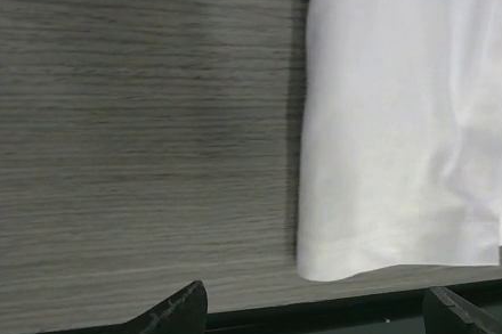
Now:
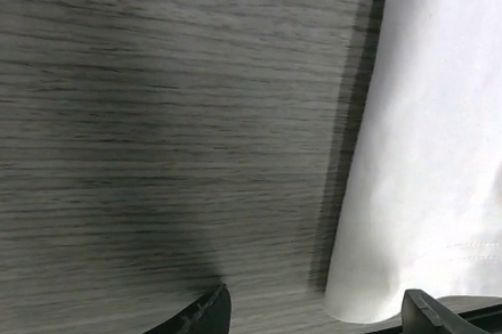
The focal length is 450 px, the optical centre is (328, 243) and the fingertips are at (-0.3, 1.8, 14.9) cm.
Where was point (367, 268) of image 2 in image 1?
[323, 238]
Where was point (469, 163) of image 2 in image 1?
[397, 157]
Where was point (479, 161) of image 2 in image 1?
[406, 155]
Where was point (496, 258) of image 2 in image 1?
[435, 233]
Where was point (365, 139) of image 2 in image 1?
[306, 137]
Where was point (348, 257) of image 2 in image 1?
[307, 230]
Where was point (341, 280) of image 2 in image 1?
[304, 248]
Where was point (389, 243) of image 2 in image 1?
[339, 220]
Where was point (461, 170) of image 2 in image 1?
[390, 163]
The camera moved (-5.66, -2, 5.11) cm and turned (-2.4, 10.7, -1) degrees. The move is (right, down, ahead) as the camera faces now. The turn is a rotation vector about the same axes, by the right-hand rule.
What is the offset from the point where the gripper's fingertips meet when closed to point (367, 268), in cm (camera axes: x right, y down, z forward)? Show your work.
Match in image 1: (323, 238)
Lens distortion: small
Corrected for the turn = (323, 238) rotated by (2.4, -10.7, 1) degrees = (238, 218)
Disparity in x = 238 - 367 = -129 px
Pixels from centre = 238 - 328 = -90 px
Depth = (focal length * move right - pixels from centre * move ahead) / disparity = (450 * (-5.66) - (-90) * 5.11) / (-129) = (-2547 - (-459.9)) / (-129) = -2087.1 / (-129) = 16.2 cm
Right of the camera = (x - centre x) * depth / focal length = (367 - 328) * 16.2 / 450 = 1.4 cm
Down from the camera = (y - centre y) * depth / focal length = (268 - 243) * 16.2 / 450 = 0.9 cm
Offset = (right, down, depth) - fingertips = (1.4, 0.9, 16.2) - (-0.3, 1.8, 14.9) = (1.7, -0.9, 1.3) cm
Between the fingers? maybe
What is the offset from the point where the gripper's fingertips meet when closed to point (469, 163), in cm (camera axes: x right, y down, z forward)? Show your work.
Match in image 1: (397, 157)
Lens distortion: small
Corrected for the turn = (397, 157) rotated by (2.4, -10.7, 1) degrees = (314, 139)
Disparity in x = 314 - 469 = -155 px
Pixels from centre = 314 - 328 = -14 px
Depth = (focal length * move right - pixels from centre * move ahead) / disparity = (450 * (-5.66) - (-14) * 5.11) / (-155) = (-2547 - (-71.54)) / (-155) = -2475.46 / (-155) = 16.0 cm
Right of the camera = (x - centre x) * depth / focal length = (469 - 328) * 16.0 / 450 = 5.0 cm
Down from the camera = (y - centre y) * depth / focal length = (163 - 243) * 16.0 / 450 = -2.8 cm
Offset = (right, down, depth) - fingertips = (5.0, -2.8, 16.0) - (-0.3, 1.8, 14.9) = (5.3, -4.6, 1.1) cm
Between the fingers? no
